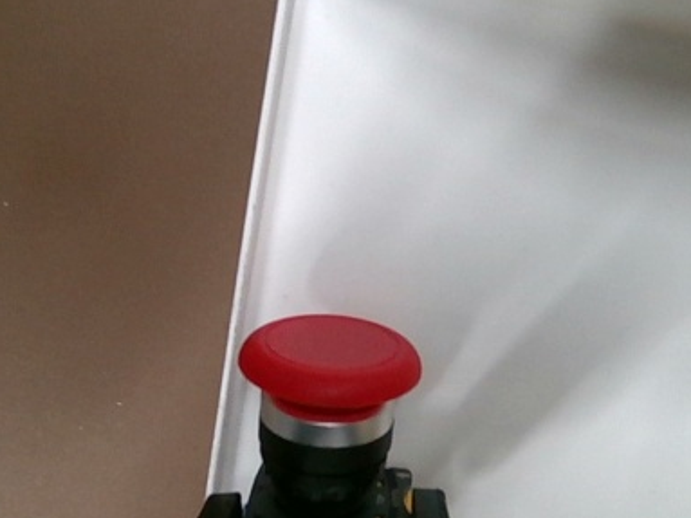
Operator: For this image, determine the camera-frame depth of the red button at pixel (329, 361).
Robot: 13.8 cm
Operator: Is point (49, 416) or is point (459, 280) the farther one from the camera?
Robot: point (49, 416)
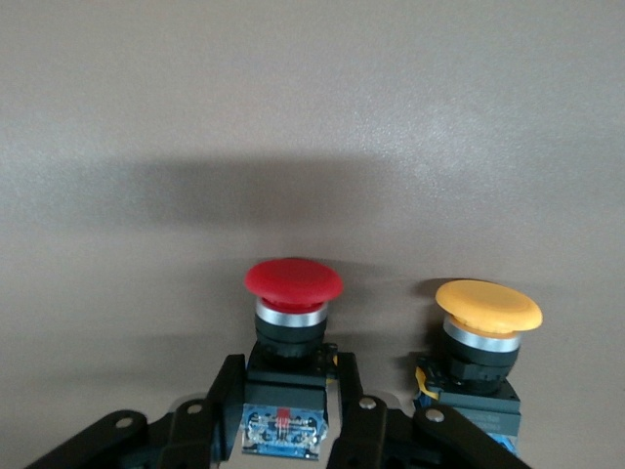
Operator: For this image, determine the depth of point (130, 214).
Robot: 16.2 cm
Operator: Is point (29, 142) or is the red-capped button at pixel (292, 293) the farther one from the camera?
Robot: point (29, 142)
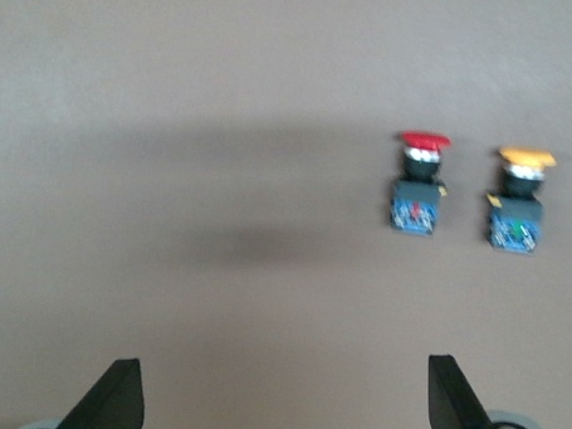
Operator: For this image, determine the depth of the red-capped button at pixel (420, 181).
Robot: 37.3 cm
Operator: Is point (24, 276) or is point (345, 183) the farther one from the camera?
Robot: point (24, 276)
